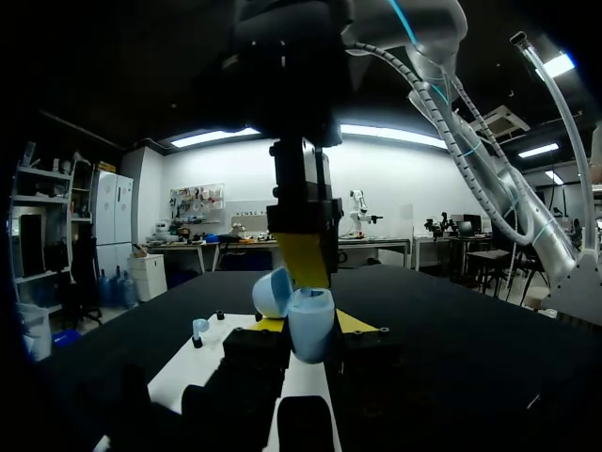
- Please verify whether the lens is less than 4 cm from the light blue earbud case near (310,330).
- no
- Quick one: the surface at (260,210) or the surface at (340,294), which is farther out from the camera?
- the surface at (260,210)
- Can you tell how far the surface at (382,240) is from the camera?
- ~221 cm
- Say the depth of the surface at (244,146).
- ~305 cm
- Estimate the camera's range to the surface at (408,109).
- ~265 cm
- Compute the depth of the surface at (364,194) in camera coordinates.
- ~314 cm
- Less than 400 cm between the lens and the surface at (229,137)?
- yes
